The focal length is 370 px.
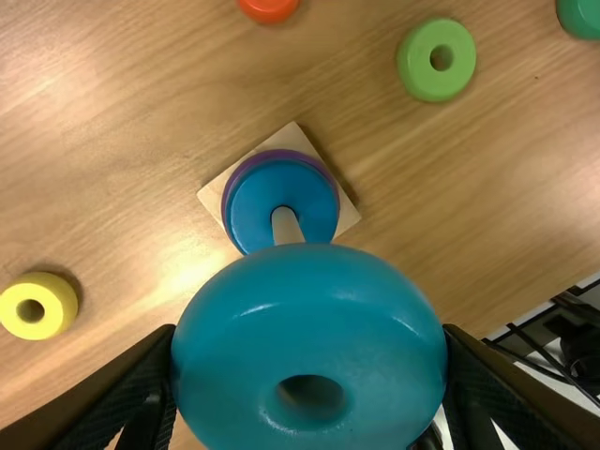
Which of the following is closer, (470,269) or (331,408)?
(331,408)

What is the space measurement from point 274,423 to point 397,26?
0.264 meters

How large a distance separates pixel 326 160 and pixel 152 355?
0.216m

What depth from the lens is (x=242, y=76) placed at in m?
0.253

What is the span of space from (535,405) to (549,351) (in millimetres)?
347

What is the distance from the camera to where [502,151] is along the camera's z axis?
0.283 metres

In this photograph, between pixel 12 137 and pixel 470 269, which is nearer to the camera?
pixel 12 137

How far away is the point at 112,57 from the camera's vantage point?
24.2cm

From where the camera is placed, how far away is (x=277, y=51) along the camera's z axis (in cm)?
25.2

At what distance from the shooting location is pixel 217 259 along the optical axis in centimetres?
27.8

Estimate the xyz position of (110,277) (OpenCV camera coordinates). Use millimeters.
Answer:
(-145, 40, 273)

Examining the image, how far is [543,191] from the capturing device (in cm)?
29.4

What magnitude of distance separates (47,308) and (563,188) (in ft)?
1.321

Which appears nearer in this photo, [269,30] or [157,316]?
[269,30]

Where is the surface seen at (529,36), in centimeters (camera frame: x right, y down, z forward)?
(16.6, -13.8, 26.7)

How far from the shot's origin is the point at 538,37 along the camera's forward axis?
0.268 meters

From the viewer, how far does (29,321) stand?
256 millimetres
